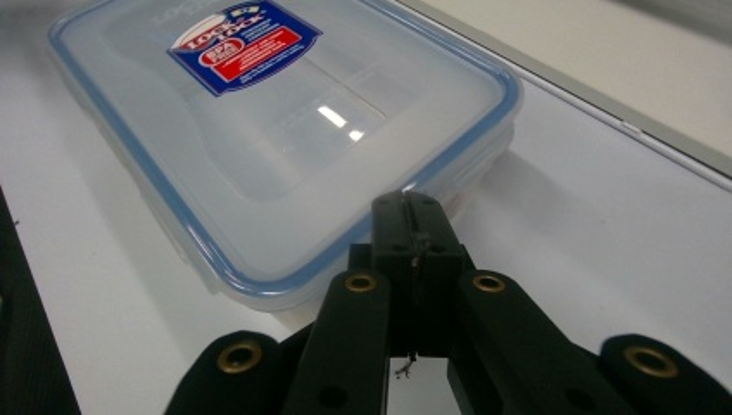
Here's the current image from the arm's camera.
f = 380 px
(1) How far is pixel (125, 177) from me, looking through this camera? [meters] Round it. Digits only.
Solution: 0.21
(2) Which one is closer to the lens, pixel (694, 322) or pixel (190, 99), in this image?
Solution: pixel (694, 322)
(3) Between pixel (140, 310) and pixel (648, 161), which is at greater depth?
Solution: pixel (648, 161)
